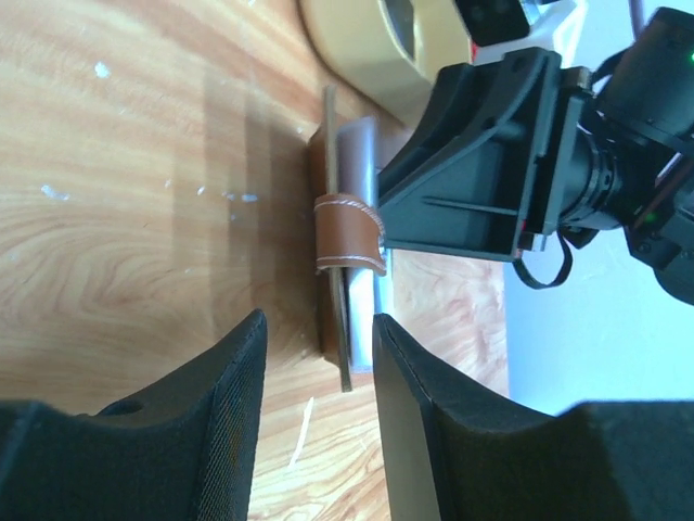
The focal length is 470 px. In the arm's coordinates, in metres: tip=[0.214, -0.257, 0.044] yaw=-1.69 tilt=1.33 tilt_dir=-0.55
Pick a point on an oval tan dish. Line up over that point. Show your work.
Oval tan dish: pixel (386, 42)
Spot straight below the gripper: (221, 326)
Error right in the image ≈ 0.050 m
Error up in the image ≈ 0.135 m
Image right, in the arm's axes = (cos(yaw), sin(yaw)) = (cos(-1.69), sin(-1.69)) = (-0.119, -0.993)
Image up, in the arm's axes = (-sin(yaw), cos(yaw)) = (0.993, -0.119)
Move = error right · image right + error up · image up = 0.050 · (-0.119, -0.993) + 0.135 · (0.993, -0.119) = (0.128, -0.066) m
Goal = tip + move = (0.214, -0.257) + (0.128, -0.066) = (0.342, -0.323) m
Distance to move = √(0.128² + (-0.066)²) = 0.144 m
Already lined up (within 0.02 m)? 0.144 ≥ 0.02, so no
